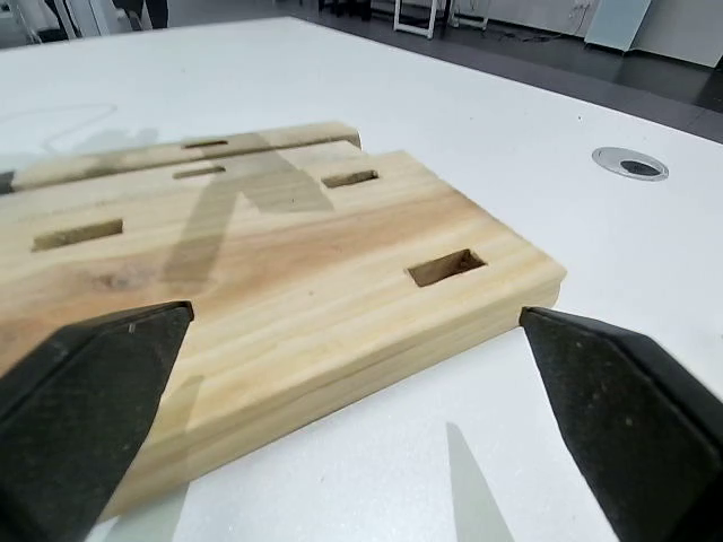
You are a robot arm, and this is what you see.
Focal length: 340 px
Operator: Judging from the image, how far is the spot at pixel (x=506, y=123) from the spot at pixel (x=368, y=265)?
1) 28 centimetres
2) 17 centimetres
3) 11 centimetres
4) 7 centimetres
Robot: 1
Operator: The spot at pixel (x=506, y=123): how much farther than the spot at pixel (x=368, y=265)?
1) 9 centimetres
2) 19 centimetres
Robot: 2
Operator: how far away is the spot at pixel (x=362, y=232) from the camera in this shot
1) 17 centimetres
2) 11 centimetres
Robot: 1
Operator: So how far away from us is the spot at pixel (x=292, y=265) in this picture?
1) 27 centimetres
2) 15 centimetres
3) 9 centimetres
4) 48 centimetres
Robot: 2
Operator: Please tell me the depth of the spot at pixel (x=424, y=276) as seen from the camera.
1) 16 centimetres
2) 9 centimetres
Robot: 1
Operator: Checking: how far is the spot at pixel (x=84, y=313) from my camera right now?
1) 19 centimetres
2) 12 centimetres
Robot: 2
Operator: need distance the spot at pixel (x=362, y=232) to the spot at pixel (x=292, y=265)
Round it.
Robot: 4 centimetres
